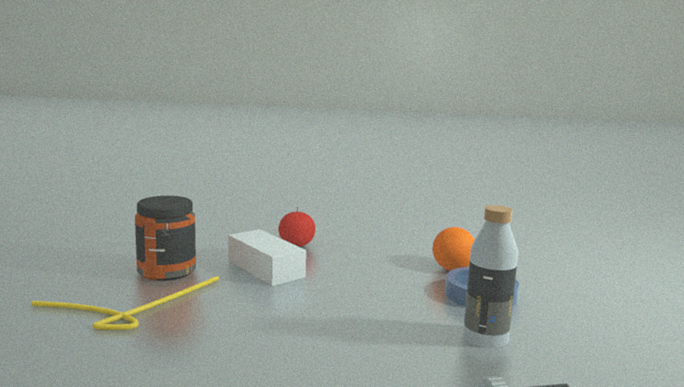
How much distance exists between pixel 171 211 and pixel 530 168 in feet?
4.122

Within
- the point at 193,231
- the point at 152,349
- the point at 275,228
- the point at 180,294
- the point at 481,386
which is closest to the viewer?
the point at 481,386

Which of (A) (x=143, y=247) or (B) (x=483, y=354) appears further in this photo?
(A) (x=143, y=247)

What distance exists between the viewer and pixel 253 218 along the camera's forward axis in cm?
117.3

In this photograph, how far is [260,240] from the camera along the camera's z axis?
90.9 centimetres

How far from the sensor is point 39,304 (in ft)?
2.479

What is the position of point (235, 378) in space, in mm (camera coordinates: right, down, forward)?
(-107, 185, 613)

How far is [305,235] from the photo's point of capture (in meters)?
0.996

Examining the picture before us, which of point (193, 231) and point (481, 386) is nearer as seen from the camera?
point (481, 386)

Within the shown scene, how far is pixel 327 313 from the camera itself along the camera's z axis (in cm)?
77.1

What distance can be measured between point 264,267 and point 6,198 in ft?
2.285

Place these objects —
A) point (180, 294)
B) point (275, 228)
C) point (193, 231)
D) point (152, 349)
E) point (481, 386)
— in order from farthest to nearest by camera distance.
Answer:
point (275, 228) → point (193, 231) → point (180, 294) → point (152, 349) → point (481, 386)

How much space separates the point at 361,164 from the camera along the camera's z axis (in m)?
1.767

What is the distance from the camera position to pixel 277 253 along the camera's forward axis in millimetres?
856

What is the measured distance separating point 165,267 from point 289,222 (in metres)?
0.224

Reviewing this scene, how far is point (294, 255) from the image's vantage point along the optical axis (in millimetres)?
864

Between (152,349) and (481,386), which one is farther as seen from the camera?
(152,349)

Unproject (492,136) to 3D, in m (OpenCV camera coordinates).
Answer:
(0.600, -0.227, 2.453)

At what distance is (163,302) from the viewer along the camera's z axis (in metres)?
0.780

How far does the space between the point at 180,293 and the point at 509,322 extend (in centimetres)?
41.5

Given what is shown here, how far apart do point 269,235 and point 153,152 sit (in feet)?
3.281

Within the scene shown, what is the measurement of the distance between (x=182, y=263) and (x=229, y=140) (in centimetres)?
127.8

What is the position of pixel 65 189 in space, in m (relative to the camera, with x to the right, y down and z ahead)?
(-0.600, -0.008, 1.337)
